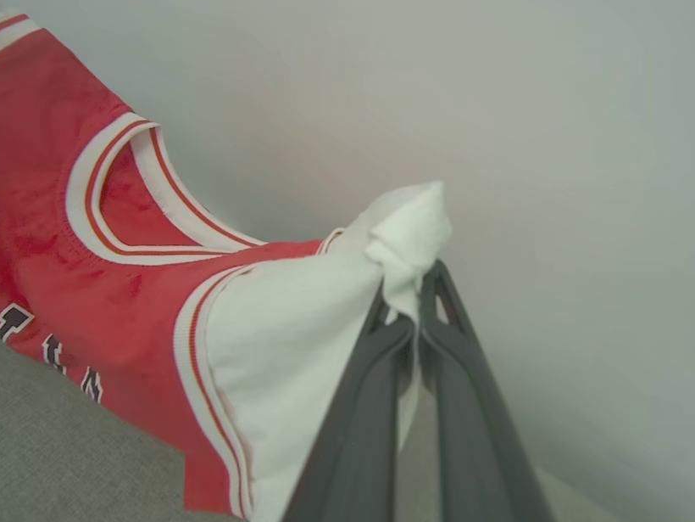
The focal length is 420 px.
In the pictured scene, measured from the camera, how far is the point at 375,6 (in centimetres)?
29.3

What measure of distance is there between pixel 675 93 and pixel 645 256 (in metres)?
0.118

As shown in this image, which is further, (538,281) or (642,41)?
(538,281)

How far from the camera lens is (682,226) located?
25.1 centimetres

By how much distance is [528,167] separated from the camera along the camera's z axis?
292mm

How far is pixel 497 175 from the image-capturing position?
1.015 ft

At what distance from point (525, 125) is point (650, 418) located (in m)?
0.303

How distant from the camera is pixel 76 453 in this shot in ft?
0.775

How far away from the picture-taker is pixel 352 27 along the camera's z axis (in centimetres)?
31.3

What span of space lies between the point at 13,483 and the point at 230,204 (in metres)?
0.345

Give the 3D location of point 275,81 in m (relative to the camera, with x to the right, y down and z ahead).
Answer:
(-0.065, -0.163, 0.382)

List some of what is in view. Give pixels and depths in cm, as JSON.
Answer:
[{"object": "pale wall", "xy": [675, 115], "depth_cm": 22.2}]

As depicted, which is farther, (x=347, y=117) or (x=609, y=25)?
(x=347, y=117)

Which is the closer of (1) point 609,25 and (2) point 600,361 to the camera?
(1) point 609,25

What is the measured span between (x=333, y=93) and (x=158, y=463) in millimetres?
290

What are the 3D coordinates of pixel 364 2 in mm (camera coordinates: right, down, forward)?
(12, -189, 297)

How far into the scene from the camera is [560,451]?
0.439 m

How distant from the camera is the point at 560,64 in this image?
244mm
